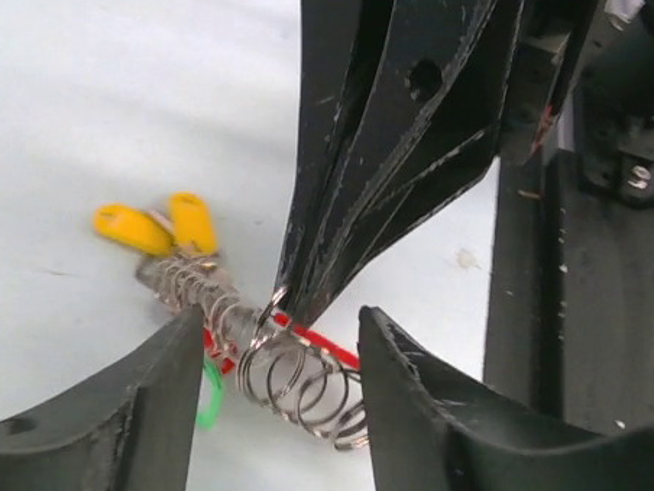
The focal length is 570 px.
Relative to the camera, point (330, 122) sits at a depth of 5.7 in.
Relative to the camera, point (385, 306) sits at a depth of 12.1 in.
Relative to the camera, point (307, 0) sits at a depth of 5.3 in.
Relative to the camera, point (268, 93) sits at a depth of 14.7 in.
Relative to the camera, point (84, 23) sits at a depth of 14.7 in.
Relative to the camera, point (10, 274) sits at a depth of 10.6 in.
